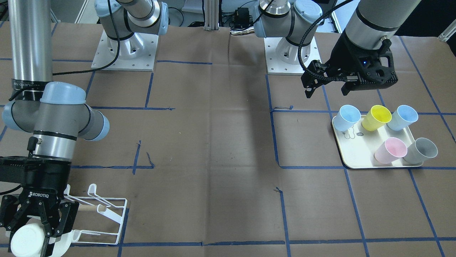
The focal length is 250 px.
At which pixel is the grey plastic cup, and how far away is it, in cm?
(421, 150), 87.9 cm
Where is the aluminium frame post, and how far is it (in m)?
(211, 7), 1.090 m
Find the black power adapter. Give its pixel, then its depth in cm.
(242, 14), 223.5 cm
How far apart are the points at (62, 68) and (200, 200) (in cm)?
81.1
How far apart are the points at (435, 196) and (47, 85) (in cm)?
115.4
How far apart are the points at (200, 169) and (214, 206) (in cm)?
13.4
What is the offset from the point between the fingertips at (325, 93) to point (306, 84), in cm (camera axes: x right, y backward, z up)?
-6.5, 6.2, 0.9
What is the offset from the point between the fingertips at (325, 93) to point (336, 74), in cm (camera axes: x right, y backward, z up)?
-1.3, 8.6, 2.6
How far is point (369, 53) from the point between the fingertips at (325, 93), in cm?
17.2
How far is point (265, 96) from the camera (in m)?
1.022
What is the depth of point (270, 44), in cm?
115.4
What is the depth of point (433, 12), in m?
1.882
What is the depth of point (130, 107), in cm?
95.6
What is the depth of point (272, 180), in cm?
84.0
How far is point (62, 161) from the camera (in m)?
0.488
